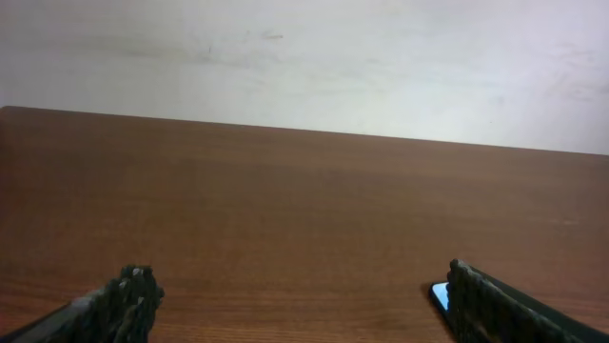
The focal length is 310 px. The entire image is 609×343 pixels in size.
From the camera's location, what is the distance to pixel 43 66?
555 millimetres

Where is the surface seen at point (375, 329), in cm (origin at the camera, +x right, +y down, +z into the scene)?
(6.1, 13.6, 26.7)

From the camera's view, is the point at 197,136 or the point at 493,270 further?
the point at 197,136

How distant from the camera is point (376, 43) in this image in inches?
21.37

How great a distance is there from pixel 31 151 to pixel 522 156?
0.864 metres

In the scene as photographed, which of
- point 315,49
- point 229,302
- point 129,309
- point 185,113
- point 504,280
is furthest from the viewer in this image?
point 185,113

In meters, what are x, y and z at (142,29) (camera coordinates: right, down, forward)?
(-0.279, -0.246, 0.526)

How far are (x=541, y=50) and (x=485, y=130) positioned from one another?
0.165 metres

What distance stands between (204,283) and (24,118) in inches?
20.77

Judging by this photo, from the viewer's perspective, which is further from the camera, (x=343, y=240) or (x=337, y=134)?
(x=337, y=134)

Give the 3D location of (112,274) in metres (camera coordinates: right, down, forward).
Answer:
(-0.181, 0.096, 0.288)

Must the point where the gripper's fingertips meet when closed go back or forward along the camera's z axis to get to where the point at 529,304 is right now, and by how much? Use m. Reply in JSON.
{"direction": "back", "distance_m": 0.026}

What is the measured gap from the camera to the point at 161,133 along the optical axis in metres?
0.552

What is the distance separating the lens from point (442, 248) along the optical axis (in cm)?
36.4

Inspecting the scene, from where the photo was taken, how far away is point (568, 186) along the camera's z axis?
0.527 metres

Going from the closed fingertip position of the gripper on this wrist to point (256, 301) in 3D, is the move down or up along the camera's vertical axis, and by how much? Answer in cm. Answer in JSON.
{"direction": "down", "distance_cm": 8.3}

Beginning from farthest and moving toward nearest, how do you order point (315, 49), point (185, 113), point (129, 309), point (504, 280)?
point (185, 113), point (315, 49), point (504, 280), point (129, 309)

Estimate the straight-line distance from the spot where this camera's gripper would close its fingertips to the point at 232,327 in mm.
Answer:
196

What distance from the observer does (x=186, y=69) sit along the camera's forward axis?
1.843 ft

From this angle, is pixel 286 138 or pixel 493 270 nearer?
pixel 493 270

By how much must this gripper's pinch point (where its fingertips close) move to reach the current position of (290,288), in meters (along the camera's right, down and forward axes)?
(-0.013, 0.077, 0.200)

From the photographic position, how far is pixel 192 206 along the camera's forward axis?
386mm

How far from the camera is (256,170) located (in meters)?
0.476

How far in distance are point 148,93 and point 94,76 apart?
0.098 m

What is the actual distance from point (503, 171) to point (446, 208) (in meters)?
0.200

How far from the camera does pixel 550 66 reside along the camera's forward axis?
1.856ft

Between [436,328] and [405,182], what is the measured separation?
24.8 centimetres
